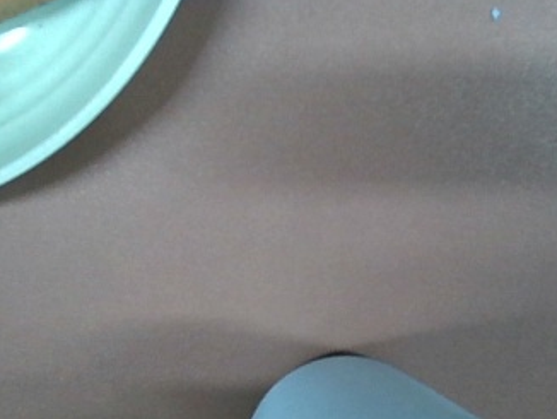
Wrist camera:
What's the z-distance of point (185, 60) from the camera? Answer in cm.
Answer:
18.0 centimetres
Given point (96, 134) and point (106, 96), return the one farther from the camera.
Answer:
point (96, 134)
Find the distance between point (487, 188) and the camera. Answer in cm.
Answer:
18.5 centimetres
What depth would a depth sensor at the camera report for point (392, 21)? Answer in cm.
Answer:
17.8 centimetres
